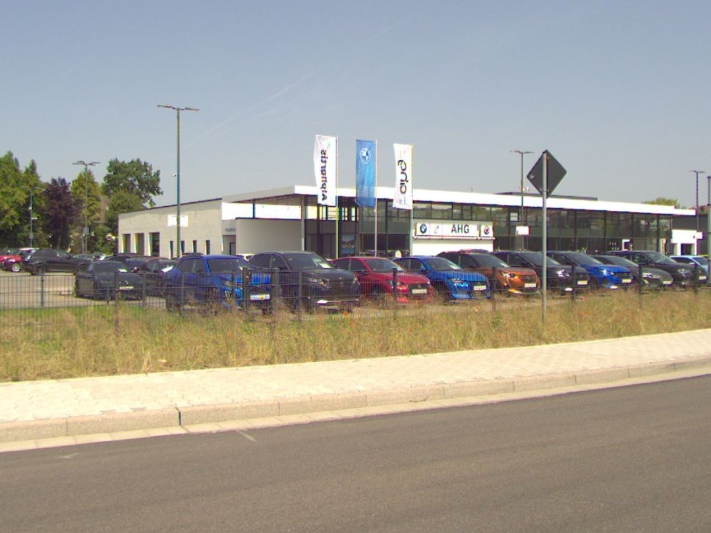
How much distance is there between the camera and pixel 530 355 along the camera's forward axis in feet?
30.7

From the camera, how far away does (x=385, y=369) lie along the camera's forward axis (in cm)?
800

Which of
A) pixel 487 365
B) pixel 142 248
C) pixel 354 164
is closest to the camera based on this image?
pixel 487 365

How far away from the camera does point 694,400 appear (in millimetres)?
7480

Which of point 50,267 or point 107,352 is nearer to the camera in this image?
point 107,352

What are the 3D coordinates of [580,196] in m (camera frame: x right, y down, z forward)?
(22.77, -6.99, 70.55)

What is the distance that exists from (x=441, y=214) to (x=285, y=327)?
4986 cm

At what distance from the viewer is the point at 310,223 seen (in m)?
59.0

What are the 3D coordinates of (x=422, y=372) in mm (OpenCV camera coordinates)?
(764, 1205, 7941)

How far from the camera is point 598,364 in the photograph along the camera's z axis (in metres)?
9.12

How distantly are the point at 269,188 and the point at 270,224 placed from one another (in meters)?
7.76

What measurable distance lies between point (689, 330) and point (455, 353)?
556 cm

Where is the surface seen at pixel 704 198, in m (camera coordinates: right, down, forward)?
(14.52, -2.81, 29.77)

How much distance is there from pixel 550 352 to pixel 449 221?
4912 cm

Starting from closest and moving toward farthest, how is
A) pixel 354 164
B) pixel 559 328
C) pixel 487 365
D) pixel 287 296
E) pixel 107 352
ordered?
pixel 107 352, pixel 487 365, pixel 287 296, pixel 559 328, pixel 354 164

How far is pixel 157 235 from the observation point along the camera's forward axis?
70.9 metres

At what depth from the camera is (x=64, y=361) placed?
723cm

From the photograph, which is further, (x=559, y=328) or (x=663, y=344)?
(x=559, y=328)

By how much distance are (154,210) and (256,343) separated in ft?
220

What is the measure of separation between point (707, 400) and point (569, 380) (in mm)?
1423

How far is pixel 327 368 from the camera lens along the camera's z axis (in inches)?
316

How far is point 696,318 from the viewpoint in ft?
45.6

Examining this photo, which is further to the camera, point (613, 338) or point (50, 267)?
point (50, 267)
